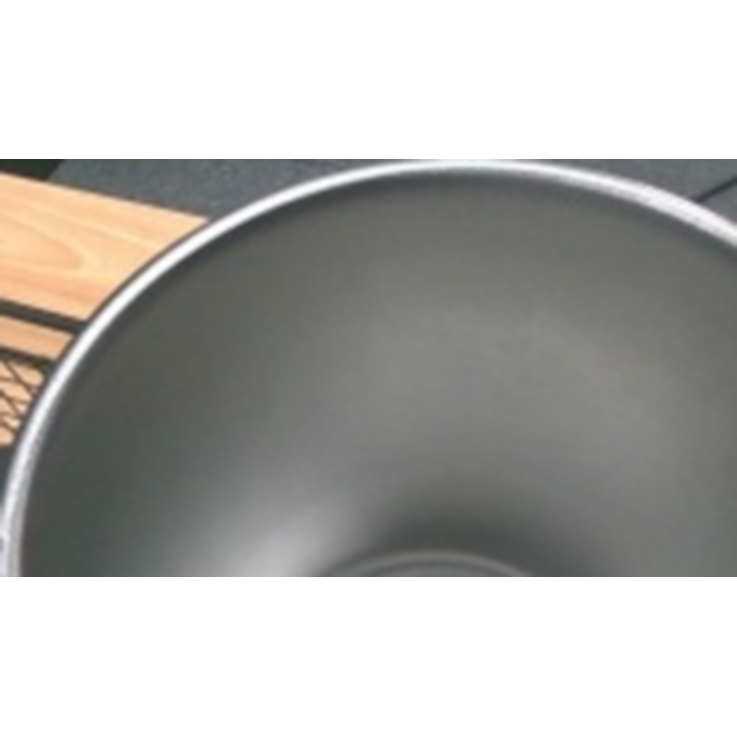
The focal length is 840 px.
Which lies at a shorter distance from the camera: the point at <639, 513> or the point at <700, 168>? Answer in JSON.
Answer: {"estimate": "point at <639, 513>"}
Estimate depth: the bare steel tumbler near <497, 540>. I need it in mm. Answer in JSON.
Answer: {"estimate_mm": 109}
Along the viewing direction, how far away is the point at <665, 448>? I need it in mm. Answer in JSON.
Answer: {"estimate_mm": 92}
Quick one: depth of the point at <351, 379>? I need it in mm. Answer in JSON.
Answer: {"estimate_mm": 96}
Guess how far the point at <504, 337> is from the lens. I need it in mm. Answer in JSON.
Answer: {"estimate_mm": 94}
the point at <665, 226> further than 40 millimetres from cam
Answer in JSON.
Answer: {"estimate": true}
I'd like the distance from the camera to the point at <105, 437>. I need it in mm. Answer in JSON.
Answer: {"estimate_mm": 79}
